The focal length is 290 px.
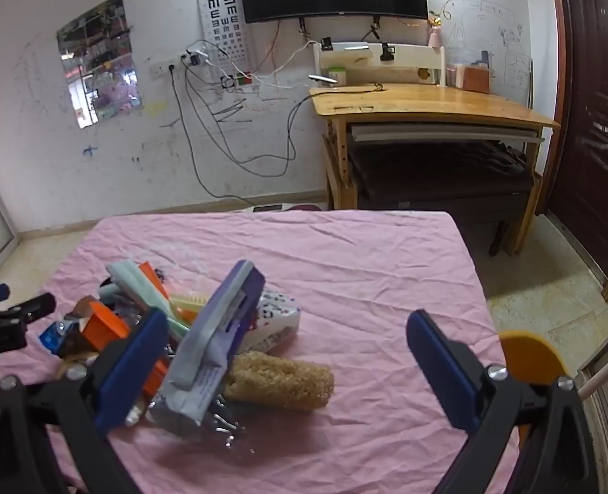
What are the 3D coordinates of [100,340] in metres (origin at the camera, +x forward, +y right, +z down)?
(0.176, -0.159, 0.077)

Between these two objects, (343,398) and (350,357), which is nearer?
(343,398)

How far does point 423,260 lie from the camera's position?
0.295 meters

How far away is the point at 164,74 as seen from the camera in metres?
1.269

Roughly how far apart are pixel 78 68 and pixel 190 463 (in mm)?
2124

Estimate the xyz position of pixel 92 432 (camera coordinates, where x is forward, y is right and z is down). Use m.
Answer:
(0.042, -0.047, 0.044)

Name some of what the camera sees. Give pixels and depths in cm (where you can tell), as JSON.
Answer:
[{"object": "tan loofah roll", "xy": [281, 381], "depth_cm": 16.4}, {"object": "brown door", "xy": [606, 104]}, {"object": "lilac packet", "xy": [212, 351], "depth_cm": 17.2}, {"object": "wooden desk", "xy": [426, 106], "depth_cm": 90.9}, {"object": "yellow disc", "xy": [530, 351]}, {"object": "tablecloth", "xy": [352, 267], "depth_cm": 30.0}]

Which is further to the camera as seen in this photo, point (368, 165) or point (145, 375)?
point (368, 165)

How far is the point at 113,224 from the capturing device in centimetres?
42.4

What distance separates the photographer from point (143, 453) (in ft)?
0.496

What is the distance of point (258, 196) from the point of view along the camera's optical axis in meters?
1.777

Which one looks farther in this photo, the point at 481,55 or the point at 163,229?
the point at 481,55

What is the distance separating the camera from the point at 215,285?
29.6cm

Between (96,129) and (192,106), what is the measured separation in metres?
0.755

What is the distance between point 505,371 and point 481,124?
46.78 inches

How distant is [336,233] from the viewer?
34.5 cm

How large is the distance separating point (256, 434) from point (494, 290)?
1.325 meters

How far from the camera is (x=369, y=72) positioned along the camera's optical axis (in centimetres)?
130.7
